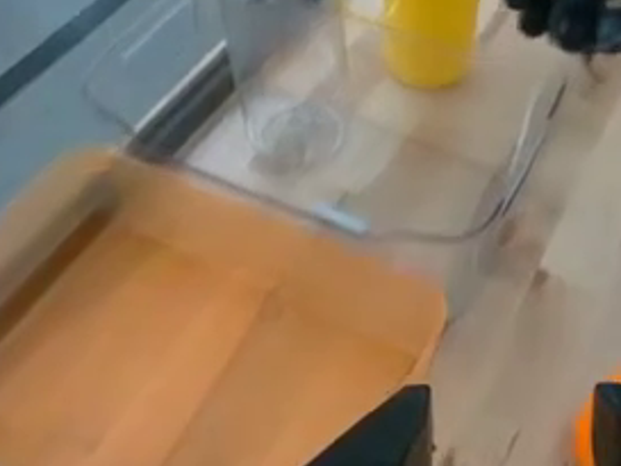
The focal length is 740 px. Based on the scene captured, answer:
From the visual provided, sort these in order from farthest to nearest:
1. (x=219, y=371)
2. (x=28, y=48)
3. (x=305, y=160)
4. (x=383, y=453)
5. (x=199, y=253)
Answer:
(x=28, y=48) → (x=305, y=160) → (x=199, y=253) → (x=219, y=371) → (x=383, y=453)

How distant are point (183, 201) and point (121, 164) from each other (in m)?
0.043

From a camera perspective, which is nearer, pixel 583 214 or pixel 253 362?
pixel 253 362

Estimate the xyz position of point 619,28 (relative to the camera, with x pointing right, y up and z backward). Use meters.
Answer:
(0.149, 0.100, -0.341)

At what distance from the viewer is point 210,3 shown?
534 millimetres

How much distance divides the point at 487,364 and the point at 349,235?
134mm

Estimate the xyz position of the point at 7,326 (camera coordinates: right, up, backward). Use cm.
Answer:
(-17.6, -5.7, -47.5)

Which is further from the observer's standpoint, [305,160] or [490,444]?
[305,160]

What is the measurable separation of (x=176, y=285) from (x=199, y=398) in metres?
0.082

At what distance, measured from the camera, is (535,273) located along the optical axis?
1.548 feet

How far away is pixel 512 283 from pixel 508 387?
0.076 metres

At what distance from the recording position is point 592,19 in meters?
0.342

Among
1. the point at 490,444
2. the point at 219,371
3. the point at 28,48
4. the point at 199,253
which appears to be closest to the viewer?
the point at 490,444

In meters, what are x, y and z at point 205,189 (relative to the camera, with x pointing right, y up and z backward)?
(-0.058, 0.024, -0.448)

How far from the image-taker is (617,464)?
0.087 m

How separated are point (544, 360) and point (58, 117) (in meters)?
1.650

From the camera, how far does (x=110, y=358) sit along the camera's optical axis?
461 mm

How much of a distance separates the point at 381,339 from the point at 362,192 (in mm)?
122

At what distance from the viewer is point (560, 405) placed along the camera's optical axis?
41.4 centimetres

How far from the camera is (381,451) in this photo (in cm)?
7.9

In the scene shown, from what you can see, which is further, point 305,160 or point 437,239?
point 305,160

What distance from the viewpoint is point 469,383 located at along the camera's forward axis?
429 mm

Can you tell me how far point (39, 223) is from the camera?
1.556 ft
